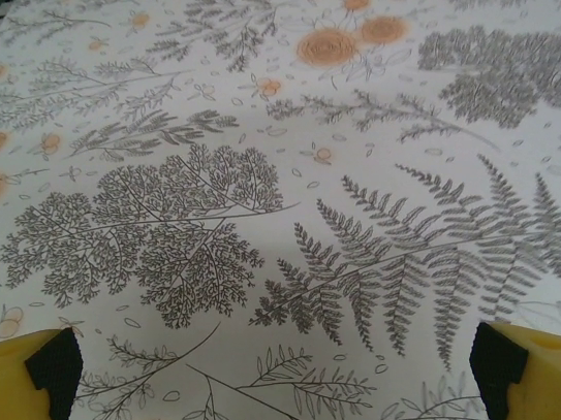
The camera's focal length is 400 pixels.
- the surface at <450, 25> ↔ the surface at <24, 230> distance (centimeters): 29.9
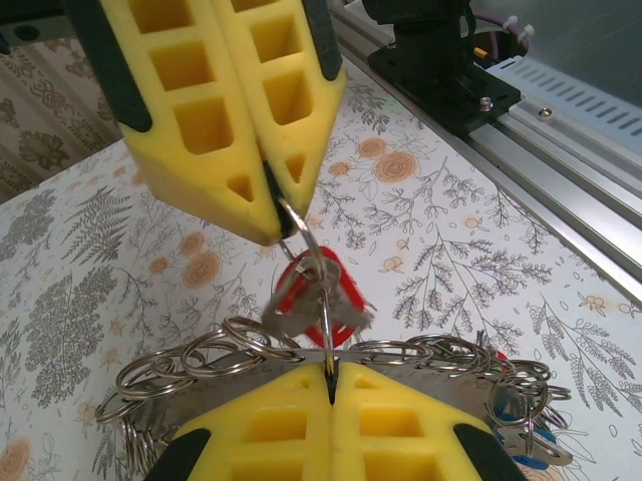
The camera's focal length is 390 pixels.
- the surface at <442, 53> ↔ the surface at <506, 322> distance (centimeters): 26.5
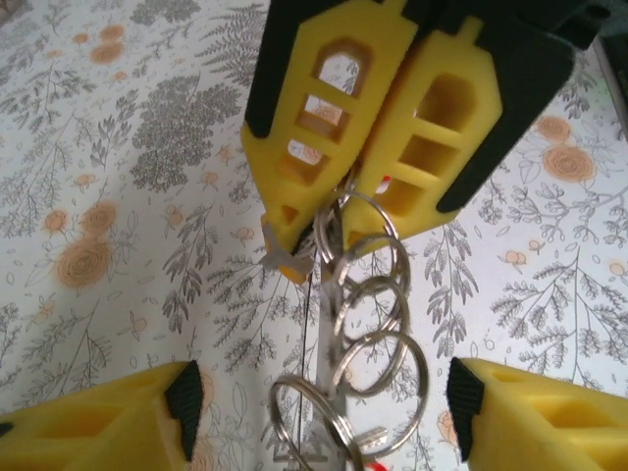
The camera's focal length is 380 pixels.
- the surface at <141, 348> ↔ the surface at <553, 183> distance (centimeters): 33.6
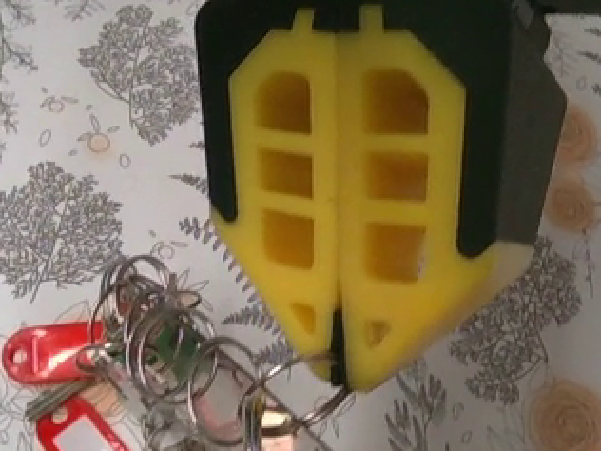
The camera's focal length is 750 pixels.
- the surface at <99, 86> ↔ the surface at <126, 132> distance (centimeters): 2.6
